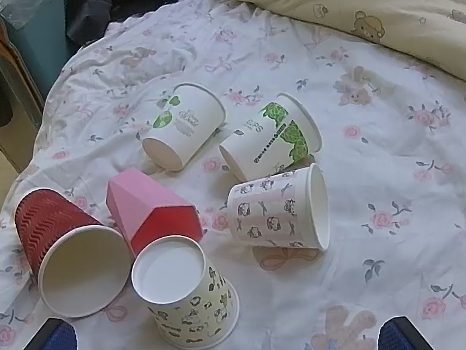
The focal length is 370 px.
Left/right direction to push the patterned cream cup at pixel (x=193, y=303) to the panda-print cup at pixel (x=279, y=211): right.
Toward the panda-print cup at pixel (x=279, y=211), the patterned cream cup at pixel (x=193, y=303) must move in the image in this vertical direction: up.
